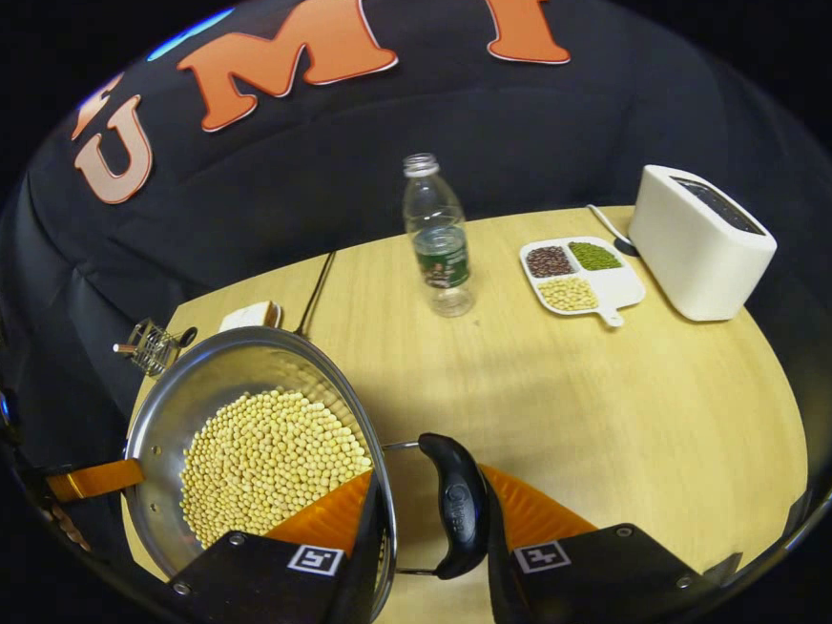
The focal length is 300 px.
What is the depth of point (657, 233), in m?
0.31
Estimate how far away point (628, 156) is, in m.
0.42
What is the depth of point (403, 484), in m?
0.27
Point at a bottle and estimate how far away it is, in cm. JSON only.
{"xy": [433, 210], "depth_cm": 26.9}
